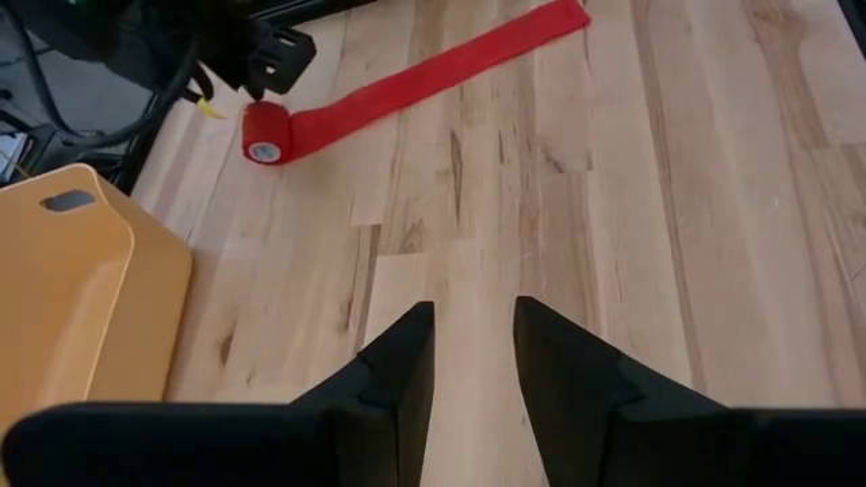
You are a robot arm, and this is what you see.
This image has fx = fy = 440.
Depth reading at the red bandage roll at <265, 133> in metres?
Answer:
Around 0.445 metres.
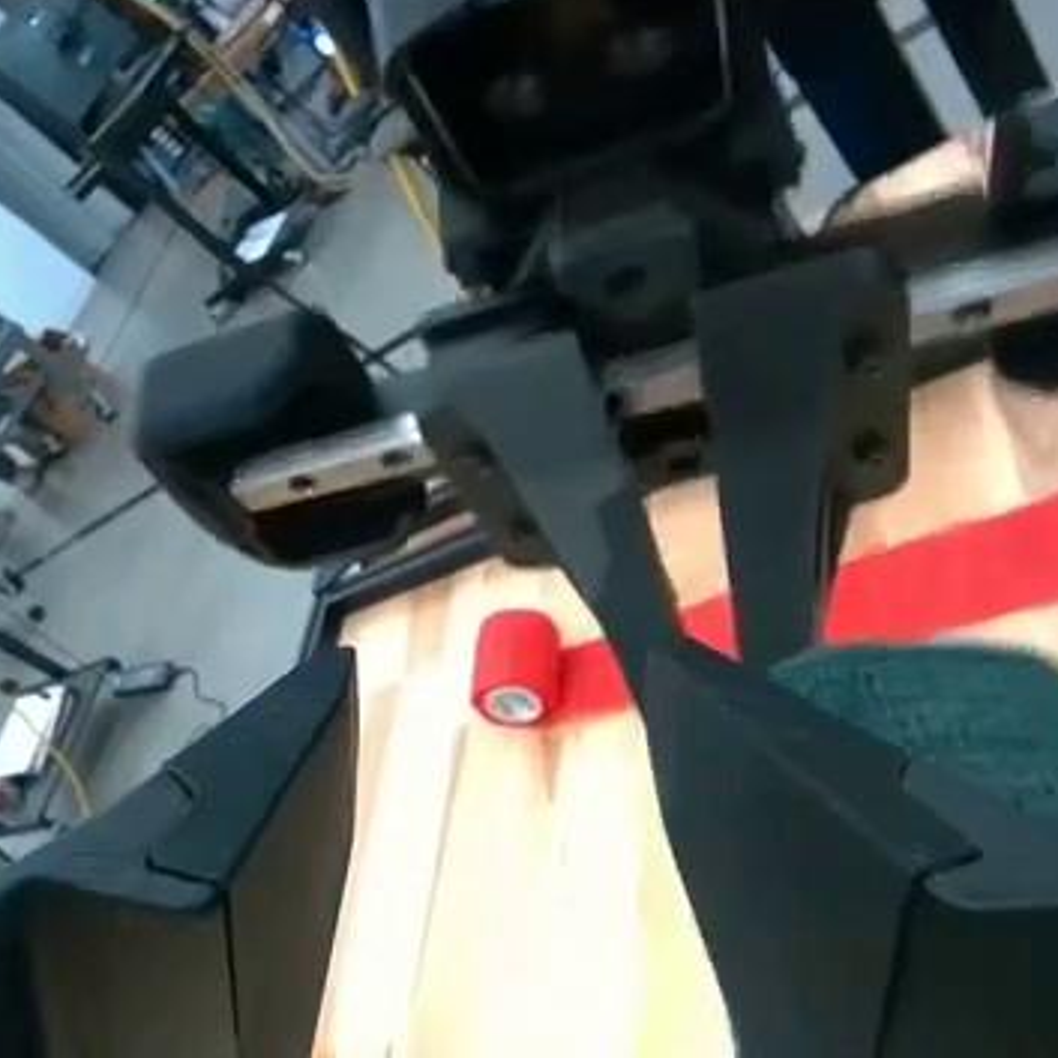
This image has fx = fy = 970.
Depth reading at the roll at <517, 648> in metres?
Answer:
Around 0.525 metres.
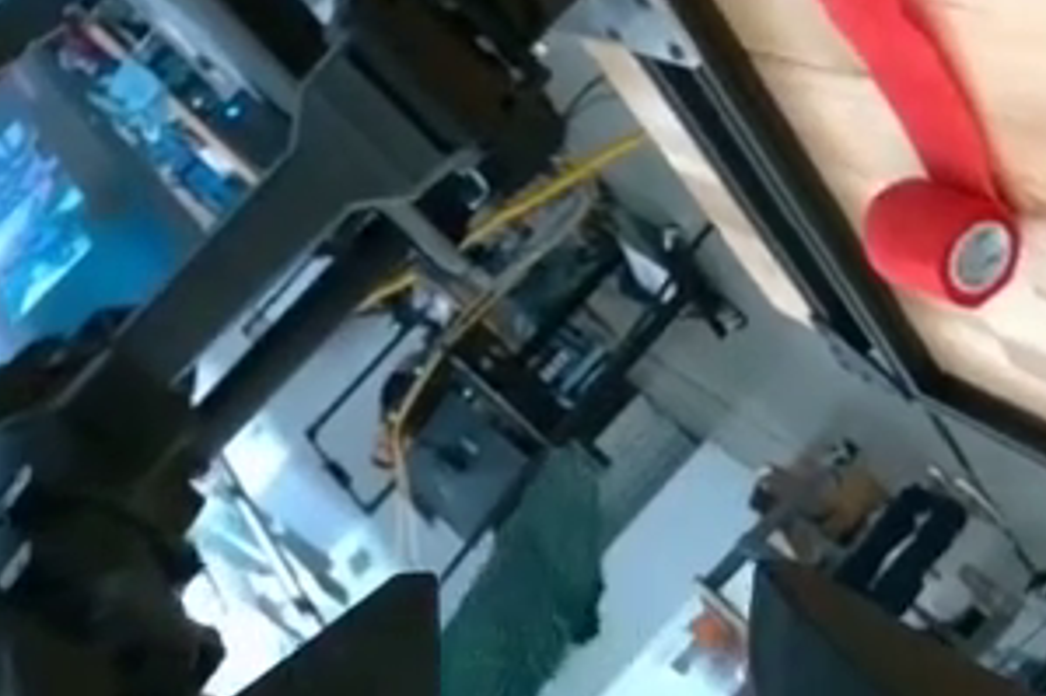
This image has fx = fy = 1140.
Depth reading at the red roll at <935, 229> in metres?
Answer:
Around 0.475 metres.
